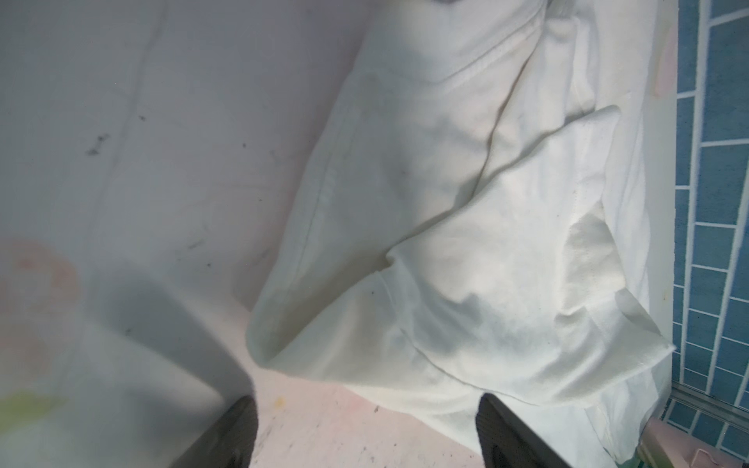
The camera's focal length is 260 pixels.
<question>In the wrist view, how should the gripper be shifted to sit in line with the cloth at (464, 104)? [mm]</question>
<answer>right 49; up 91</answer>
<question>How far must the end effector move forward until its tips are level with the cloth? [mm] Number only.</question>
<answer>77</answer>
